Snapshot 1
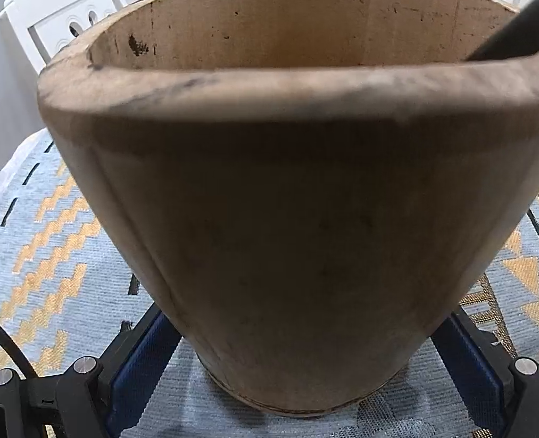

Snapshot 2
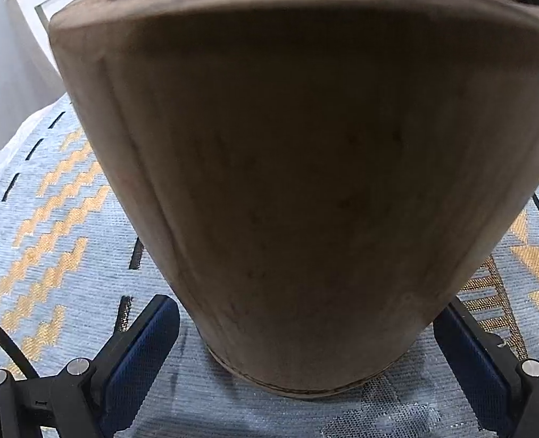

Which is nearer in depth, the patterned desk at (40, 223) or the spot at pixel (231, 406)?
the spot at pixel (231, 406)
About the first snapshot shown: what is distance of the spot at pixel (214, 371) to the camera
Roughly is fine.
10 cm
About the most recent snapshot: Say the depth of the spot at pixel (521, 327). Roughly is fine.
10 cm
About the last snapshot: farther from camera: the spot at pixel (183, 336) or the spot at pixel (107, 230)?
the spot at pixel (107, 230)
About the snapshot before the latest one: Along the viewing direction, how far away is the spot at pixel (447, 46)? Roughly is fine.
7 cm
